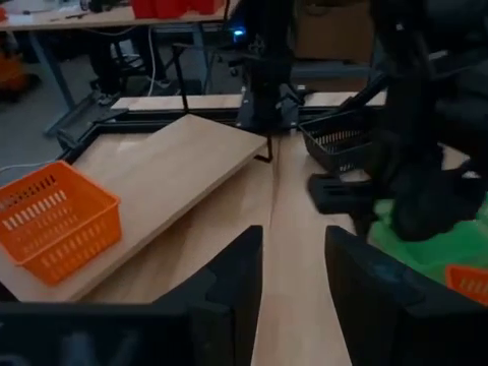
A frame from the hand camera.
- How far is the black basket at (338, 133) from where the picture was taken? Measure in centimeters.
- Roughly 63.8 cm.
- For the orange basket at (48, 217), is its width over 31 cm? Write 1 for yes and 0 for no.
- 0
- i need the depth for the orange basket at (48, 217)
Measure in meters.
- 0.436 m, roughly.
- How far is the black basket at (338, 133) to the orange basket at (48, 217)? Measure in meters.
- I get 0.495 m.
